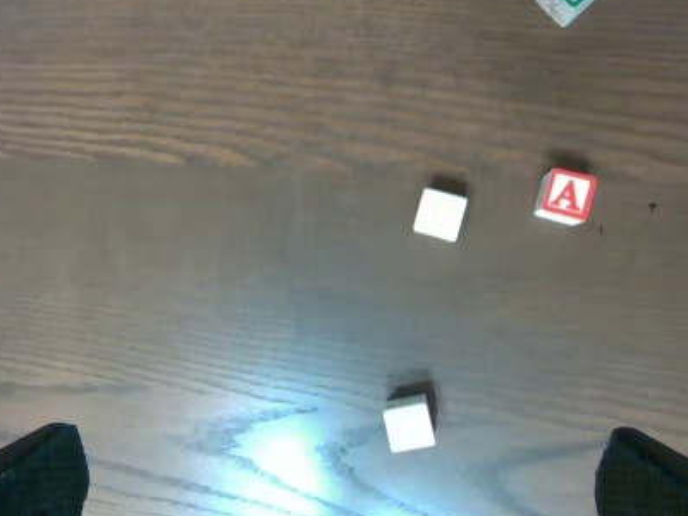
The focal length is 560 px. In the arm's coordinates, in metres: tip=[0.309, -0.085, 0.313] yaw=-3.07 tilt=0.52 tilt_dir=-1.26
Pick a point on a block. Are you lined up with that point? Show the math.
Block: at (566, 188)
Spot straight below the gripper: (392, 325)
Gap right in the image ≈ 0.116 m
Gap up in the image ≈ 0.095 m
Image right, in the arm's axes = (cos(yaw), sin(yaw)) = (cos(-3.07), sin(-3.07)) = (-0.997, -0.072)
Image up, in the arm's axes = (-sin(yaw), cos(yaw)) = (0.072, -0.997)
Move = gap right × image right + gap up × image up = 0.116 × (-0.997, -0.072) + 0.095 × (0.072, -0.997) = (-0.109, -0.103) m
Goal = tip + move = (0.309, -0.085) + (-0.109, -0.103) = (0.200, -0.188) m
Length of the move = √((-0.109)² + (-0.103)²) = 0.150 m
Lined up (within 0.02 m)? 0.150 ≥ 0.02, so no
